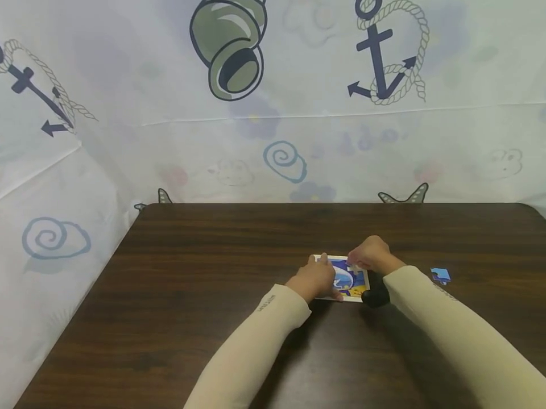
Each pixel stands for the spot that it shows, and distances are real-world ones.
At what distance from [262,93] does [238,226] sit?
34.8 cm

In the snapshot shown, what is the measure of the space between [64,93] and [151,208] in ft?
1.280

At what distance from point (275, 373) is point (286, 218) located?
0.387 m

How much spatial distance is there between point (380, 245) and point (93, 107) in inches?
25.55

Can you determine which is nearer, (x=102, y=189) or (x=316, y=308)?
(x=316, y=308)

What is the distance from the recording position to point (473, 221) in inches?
26.38

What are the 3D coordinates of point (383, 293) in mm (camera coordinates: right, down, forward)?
(185, 165, 461)

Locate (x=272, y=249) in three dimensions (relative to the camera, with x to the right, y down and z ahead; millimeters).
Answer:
(-1, 113, 611)

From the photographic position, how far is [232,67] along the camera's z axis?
505 mm

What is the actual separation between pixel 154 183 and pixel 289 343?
0.539m

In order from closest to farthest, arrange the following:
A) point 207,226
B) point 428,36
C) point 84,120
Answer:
1. point 428,36
2. point 84,120
3. point 207,226

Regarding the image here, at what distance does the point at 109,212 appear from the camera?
609 mm

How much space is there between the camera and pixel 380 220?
0.688 m

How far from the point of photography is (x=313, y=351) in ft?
1.465

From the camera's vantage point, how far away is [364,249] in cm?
48.6

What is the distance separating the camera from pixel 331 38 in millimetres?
461

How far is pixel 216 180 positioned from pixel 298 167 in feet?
0.699

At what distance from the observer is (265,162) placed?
658 mm

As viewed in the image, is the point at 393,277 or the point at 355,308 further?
the point at 355,308

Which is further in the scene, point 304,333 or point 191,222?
point 191,222

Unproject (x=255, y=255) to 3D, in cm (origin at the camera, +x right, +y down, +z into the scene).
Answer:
(-3.9, 12.4, 59.9)

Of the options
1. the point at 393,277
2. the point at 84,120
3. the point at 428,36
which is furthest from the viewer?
the point at 84,120

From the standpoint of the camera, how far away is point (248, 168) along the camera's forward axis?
673 millimetres
